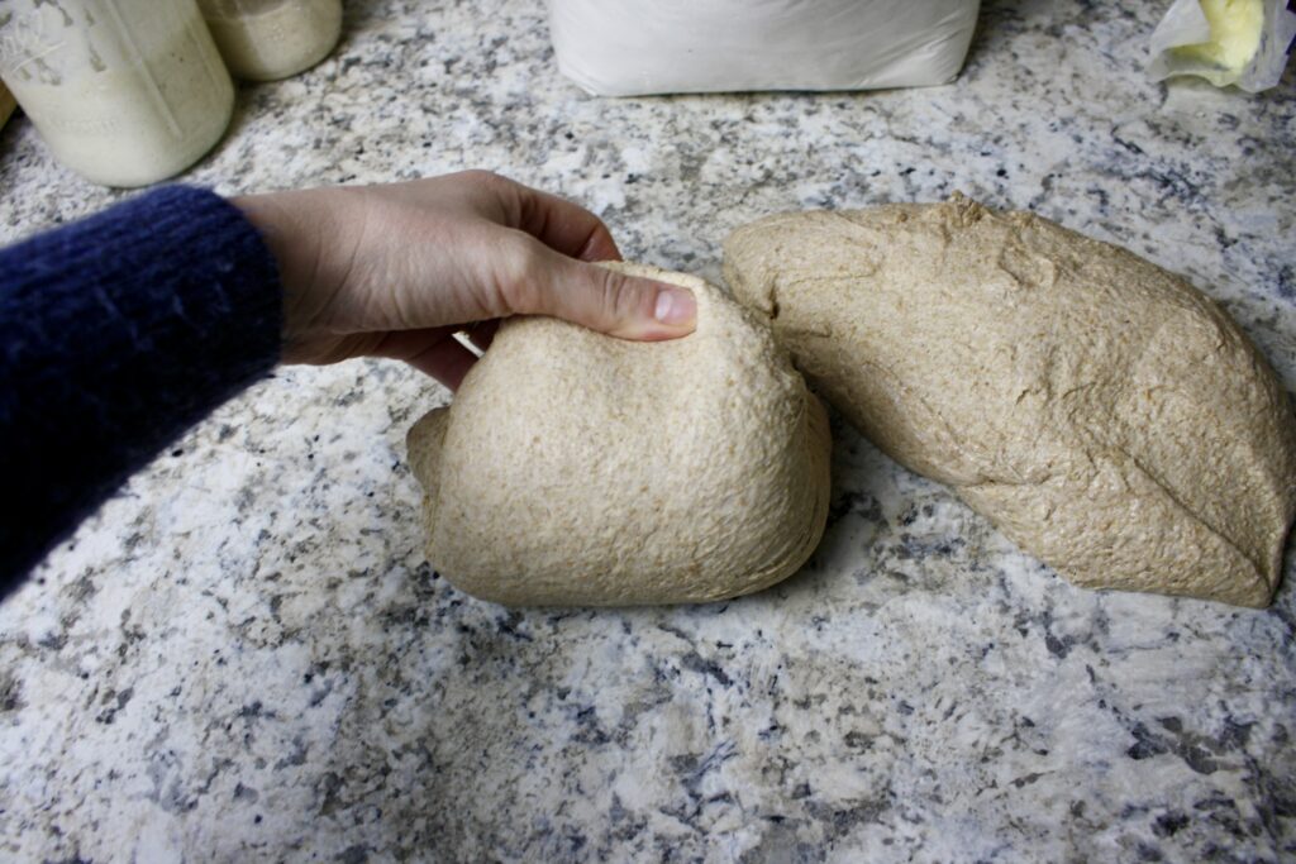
> What would you say the width of the wheat dough at (x=627, y=463) is? No need to be exact.
Approximately 165 mm.
> the depth at the wheat dough at (x=627, y=463)? No need to be exact.
The wheat dough at (x=627, y=463) sits about 561 mm away.
